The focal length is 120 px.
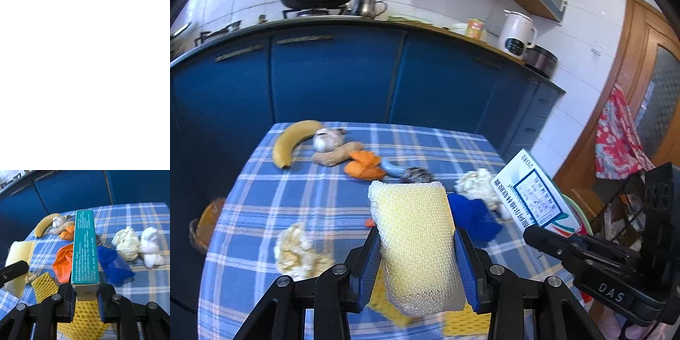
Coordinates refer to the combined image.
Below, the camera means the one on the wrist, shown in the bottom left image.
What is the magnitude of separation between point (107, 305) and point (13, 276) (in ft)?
0.391

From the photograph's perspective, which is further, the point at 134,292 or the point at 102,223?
the point at 102,223

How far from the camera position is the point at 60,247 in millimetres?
339

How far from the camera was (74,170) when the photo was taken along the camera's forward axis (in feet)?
1.560

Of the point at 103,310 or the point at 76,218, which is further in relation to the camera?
the point at 76,218

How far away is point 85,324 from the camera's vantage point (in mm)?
159

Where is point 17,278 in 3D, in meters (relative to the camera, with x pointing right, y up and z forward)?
(-0.093, -0.034, 0.143)

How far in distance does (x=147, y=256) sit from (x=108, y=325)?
0.141 m

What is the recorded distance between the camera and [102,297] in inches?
3.25

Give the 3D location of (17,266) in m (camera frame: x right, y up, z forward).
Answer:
(-0.089, -0.016, 0.137)

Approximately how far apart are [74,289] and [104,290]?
24 mm

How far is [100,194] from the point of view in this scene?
573 mm

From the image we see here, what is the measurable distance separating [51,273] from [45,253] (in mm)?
89

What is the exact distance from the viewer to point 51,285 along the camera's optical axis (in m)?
0.237

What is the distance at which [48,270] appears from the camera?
0.957 feet

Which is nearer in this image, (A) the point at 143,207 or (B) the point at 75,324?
(B) the point at 75,324

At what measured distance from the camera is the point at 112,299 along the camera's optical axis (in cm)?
7.8
